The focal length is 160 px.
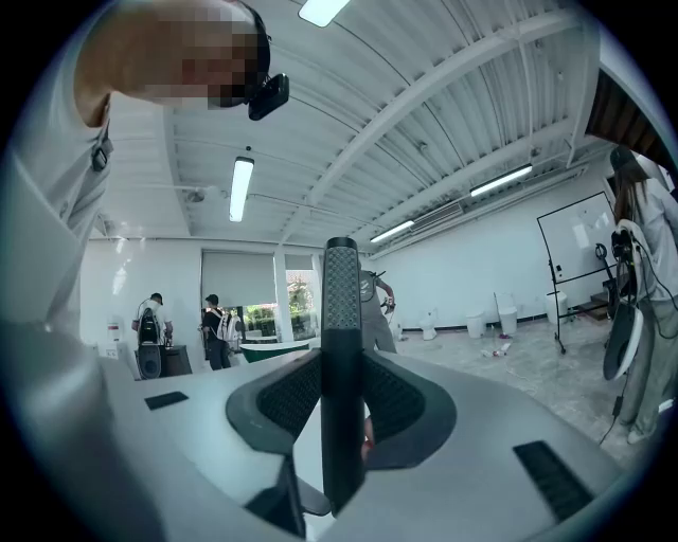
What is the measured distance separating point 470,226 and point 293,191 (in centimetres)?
386.3

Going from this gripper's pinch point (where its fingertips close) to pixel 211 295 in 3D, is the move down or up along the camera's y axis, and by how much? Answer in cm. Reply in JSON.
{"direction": "down", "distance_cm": 34.5}

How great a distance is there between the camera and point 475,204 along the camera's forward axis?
3040mm

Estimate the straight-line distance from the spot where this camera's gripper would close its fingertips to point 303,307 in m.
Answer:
4.036

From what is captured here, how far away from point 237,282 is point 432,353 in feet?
13.540

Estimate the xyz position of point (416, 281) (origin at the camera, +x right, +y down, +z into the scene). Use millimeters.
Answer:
(2099, 211, 4241)

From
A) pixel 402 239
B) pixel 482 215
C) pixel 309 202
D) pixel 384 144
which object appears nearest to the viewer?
pixel 384 144

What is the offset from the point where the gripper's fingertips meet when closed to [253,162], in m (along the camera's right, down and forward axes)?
(-0.865, -1.152, 1.165)

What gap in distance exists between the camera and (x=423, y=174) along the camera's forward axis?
2150 millimetres

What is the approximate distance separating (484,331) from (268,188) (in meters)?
4.766

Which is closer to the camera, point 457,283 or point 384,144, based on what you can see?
point 384,144

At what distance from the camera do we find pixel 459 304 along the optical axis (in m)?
3.335

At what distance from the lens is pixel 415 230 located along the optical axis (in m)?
3.712

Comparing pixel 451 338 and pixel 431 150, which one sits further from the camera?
pixel 451 338

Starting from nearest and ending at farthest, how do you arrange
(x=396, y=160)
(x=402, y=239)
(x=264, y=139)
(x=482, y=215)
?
(x=264, y=139) < (x=396, y=160) < (x=482, y=215) < (x=402, y=239)

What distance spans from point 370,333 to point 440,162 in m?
2.623

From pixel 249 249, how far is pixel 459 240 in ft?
16.015

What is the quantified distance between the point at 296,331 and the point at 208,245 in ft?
9.086

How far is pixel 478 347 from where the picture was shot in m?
2.078

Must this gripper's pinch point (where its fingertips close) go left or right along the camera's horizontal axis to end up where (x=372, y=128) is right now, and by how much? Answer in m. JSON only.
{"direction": "right", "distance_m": 0.317}

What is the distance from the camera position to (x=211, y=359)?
6.870 feet

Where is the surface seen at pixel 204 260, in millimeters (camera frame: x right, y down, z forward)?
(-2814, -260, 2685)

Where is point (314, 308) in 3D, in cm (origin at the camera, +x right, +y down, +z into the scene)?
(-73.6, 92.6, 411.6)

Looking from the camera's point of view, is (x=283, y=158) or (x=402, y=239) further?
(x=402, y=239)

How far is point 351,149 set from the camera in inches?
61.15

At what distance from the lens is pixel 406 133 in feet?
4.738

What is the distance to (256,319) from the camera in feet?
10.576
